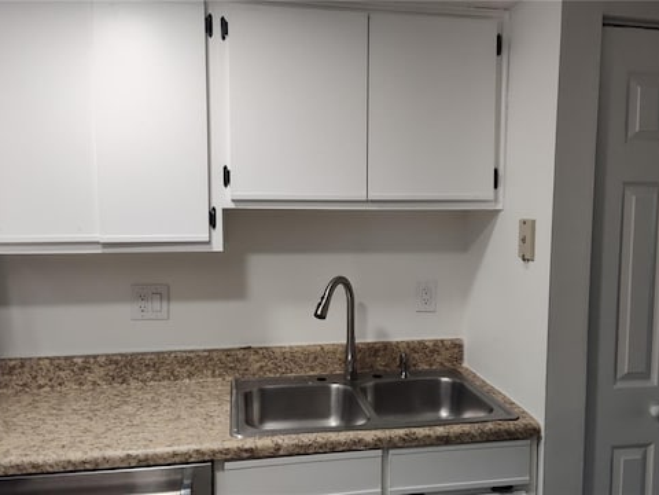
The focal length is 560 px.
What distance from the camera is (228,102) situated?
1.66 m

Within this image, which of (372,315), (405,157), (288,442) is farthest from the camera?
(372,315)

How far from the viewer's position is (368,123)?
1704mm

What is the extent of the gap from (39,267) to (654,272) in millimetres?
1912

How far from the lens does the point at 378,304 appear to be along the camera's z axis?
2065 mm

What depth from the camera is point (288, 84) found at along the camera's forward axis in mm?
1669

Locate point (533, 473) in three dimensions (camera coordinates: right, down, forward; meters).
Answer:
(0.58, 0.64, 1.56)

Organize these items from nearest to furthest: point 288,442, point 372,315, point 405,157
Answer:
point 288,442, point 405,157, point 372,315

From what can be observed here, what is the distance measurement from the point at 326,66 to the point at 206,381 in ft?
3.68

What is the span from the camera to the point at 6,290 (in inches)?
74.9

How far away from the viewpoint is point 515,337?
1.67 m

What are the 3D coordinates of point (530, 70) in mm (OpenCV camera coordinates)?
(585, -513, 1591)

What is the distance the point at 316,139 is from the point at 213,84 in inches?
13.3

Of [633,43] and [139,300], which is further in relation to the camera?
[139,300]

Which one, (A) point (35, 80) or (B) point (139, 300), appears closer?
(A) point (35, 80)

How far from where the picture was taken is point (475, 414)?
1.77 m

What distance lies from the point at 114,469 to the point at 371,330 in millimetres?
978

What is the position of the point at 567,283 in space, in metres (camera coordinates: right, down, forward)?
(0.64, 0.10, 1.47)

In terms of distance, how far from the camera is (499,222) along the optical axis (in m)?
1.79

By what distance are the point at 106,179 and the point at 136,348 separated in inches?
25.1

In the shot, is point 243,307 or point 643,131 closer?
point 643,131

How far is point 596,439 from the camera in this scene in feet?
5.09

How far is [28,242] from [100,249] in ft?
0.64
